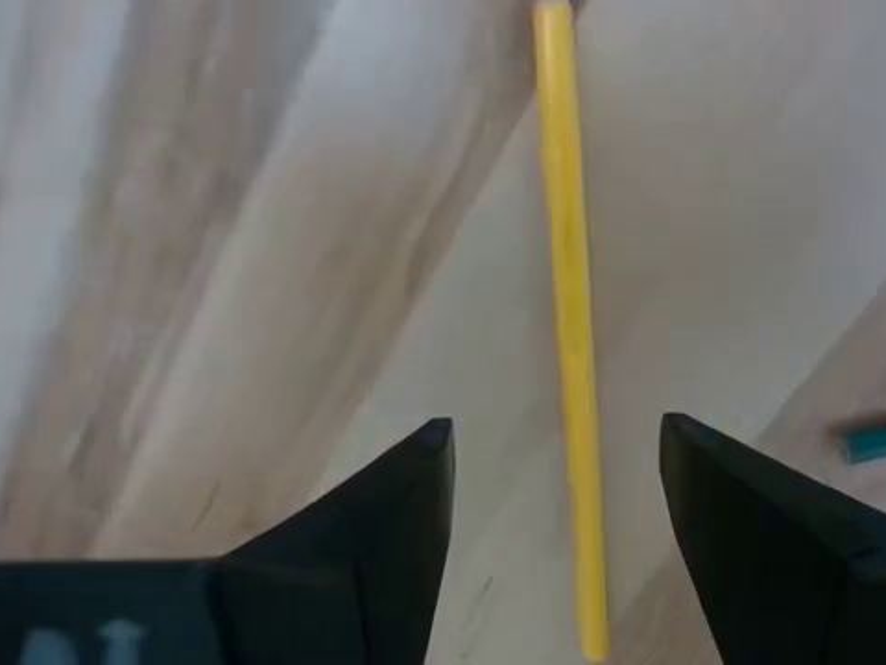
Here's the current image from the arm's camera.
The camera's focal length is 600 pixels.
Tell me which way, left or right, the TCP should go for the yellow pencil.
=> Right.
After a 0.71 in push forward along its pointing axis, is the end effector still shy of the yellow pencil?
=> Yes.
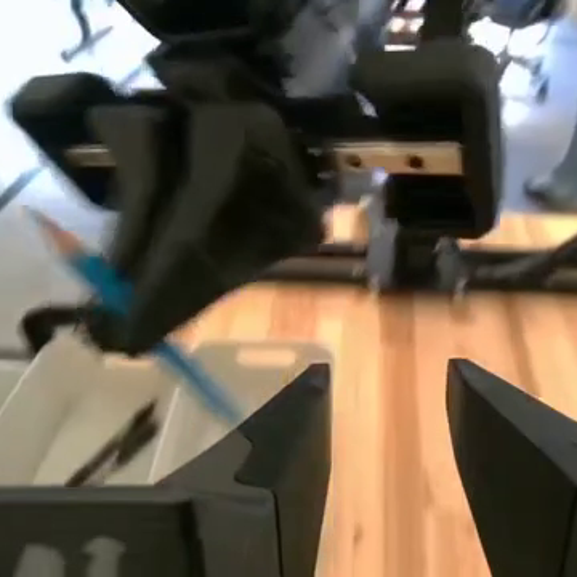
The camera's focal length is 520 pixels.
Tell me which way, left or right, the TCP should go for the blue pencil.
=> Left.
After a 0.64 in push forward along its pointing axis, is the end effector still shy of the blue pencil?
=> Yes.
